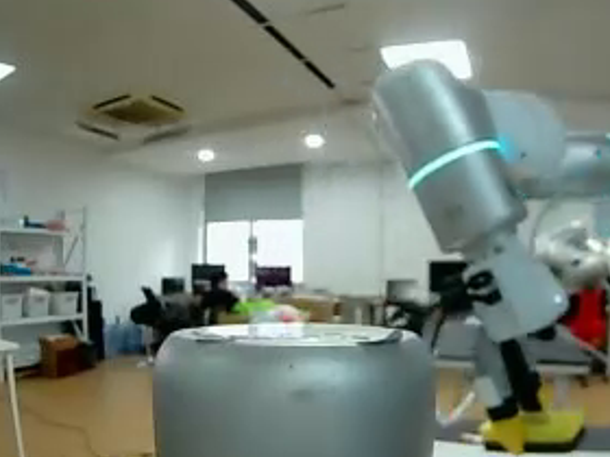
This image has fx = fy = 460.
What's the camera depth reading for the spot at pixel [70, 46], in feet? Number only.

9.3

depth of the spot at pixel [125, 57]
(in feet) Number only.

10.2

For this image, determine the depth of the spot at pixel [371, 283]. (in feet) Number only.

16.6

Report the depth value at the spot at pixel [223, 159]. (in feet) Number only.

18.1

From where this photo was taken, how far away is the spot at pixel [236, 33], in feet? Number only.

9.6

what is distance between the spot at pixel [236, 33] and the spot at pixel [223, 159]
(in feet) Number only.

8.8

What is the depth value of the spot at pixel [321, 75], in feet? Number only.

11.7

